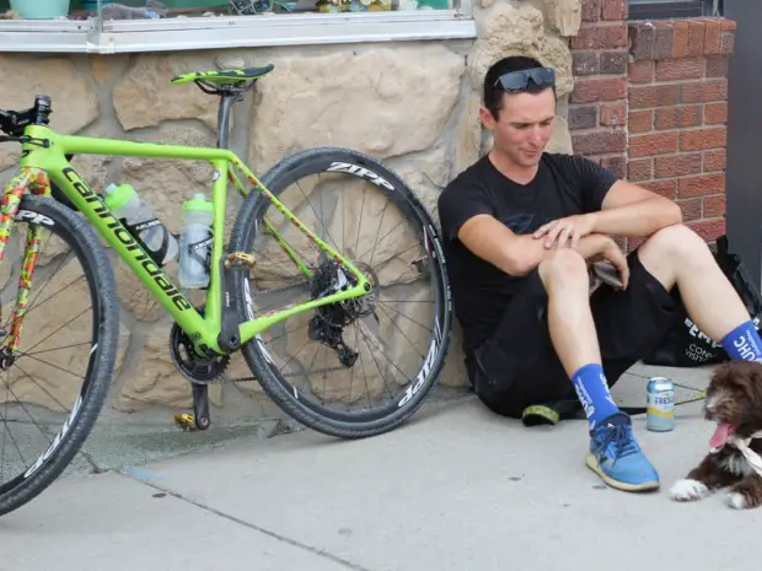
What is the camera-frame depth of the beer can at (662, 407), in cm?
476.6
